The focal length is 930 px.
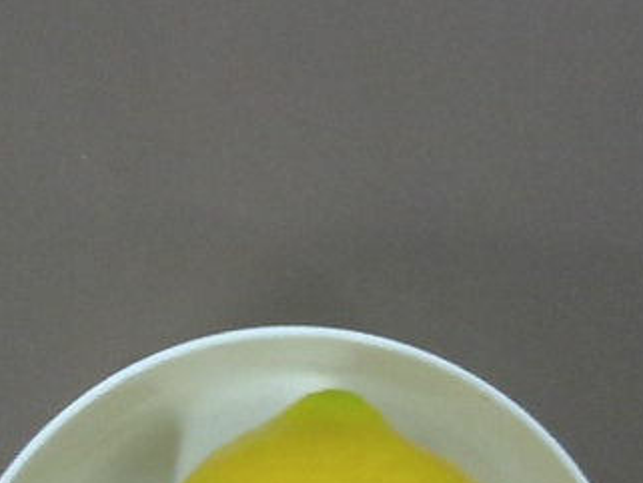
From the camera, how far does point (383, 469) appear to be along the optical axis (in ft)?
0.491

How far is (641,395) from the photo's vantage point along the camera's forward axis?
0.673 ft

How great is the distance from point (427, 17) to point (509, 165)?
3.7cm

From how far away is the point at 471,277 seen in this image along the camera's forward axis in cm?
20.3

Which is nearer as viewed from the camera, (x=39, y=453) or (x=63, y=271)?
(x=39, y=453)

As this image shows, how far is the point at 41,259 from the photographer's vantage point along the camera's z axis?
0.637 ft

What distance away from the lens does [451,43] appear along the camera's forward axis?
206mm

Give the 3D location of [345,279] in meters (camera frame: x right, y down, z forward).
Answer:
(0.005, 0.008, 0.200)

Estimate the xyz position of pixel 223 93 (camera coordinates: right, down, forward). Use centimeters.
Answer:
(-2.1, -3.2, 20.0)

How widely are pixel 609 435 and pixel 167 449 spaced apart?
0.094 meters

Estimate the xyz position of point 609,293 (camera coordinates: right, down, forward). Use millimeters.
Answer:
(62, 11, 206)

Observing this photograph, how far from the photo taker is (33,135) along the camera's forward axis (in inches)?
7.70

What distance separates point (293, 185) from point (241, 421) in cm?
5.2

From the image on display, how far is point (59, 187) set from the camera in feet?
0.641

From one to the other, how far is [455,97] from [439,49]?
0.011 m

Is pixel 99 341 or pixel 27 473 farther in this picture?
pixel 99 341

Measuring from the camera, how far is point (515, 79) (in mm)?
207

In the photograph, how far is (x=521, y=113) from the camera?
20.7 centimetres

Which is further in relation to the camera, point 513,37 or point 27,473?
point 513,37

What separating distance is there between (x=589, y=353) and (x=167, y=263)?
9.3 cm

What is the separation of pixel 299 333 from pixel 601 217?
0.077 metres
